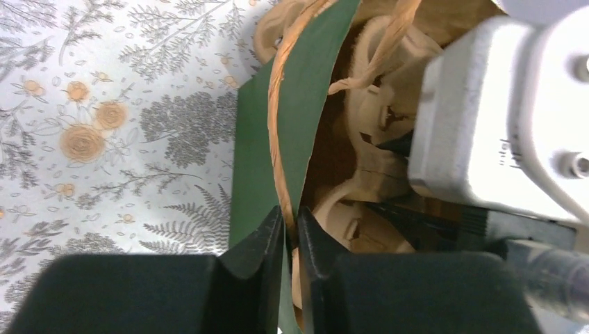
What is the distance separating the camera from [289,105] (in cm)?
14.3

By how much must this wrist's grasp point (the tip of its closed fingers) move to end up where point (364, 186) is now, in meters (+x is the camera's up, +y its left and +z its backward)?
(0.008, -0.048, -0.050)

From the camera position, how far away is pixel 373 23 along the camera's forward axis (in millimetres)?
196

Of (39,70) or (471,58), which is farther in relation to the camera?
(39,70)

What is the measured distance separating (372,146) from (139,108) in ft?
0.895

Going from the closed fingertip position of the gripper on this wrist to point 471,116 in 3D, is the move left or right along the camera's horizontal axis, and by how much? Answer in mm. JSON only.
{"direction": "right", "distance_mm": 43}

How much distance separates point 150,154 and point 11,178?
0.129 m

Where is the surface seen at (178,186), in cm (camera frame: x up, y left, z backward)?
(-2.0, 14.1, -35.6)

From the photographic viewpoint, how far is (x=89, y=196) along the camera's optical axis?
322 millimetres

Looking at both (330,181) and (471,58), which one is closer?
(471,58)

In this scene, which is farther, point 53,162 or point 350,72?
point 53,162

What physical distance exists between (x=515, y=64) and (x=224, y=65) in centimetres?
35.5

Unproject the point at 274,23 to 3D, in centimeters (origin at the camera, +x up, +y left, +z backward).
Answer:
(17.3, 2.6, -35.1)

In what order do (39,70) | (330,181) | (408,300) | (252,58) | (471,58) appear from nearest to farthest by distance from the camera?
(408,300), (471,58), (330,181), (39,70), (252,58)

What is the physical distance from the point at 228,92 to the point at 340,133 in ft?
0.706

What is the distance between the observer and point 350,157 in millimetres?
208

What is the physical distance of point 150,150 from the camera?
1.129 feet

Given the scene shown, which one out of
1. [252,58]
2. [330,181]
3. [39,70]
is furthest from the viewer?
[252,58]

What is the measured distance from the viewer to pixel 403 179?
20.7 cm

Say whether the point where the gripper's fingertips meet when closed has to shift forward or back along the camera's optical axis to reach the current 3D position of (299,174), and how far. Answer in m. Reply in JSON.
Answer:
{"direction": "back", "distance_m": 0.019}

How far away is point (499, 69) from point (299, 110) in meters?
0.081

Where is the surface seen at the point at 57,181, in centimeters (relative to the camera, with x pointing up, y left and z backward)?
(-1.2, 25.1, -31.0)

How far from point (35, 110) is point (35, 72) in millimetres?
40

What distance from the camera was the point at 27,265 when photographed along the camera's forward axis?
30.2 centimetres

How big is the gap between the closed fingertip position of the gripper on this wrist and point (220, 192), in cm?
24.4

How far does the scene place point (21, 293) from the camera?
11.84 inches

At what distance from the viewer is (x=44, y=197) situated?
12.07 inches
